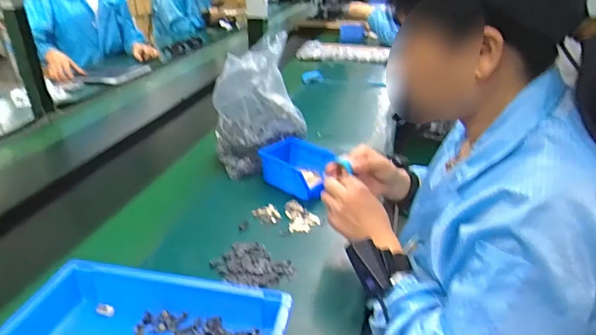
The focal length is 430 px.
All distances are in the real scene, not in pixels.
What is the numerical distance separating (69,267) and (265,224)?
0.33 m

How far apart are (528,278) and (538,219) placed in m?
0.06

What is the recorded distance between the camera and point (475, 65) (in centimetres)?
46.1

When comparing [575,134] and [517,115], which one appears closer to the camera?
[575,134]

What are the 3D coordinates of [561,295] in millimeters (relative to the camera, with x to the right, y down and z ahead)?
(242, 117, 396)

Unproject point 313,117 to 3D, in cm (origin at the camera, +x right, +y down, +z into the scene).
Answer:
(6.7, -21.1, 182.0)

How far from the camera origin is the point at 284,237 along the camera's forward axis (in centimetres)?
77.0

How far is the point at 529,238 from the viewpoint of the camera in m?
0.40

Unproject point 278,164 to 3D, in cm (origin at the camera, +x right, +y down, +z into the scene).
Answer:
(-3.9, -0.6, 87.9)

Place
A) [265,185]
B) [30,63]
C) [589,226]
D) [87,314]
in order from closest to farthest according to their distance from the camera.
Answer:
[589,226] → [87,314] → [265,185] → [30,63]

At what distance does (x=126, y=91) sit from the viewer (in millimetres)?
1642

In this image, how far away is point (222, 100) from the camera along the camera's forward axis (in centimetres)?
99.8

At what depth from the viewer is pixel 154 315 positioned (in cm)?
57.3

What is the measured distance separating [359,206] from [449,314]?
0.602 feet

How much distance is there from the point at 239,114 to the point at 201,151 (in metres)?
0.16

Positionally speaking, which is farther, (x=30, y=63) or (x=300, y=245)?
(x=30, y=63)

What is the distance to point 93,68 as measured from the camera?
1898mm

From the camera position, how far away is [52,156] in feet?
4.15

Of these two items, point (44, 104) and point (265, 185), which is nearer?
point (265, 185)

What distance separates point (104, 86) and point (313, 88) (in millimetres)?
798

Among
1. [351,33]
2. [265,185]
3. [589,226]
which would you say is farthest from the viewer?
[351,33]

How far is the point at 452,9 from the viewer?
1.470ft

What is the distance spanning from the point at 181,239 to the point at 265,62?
0.43m
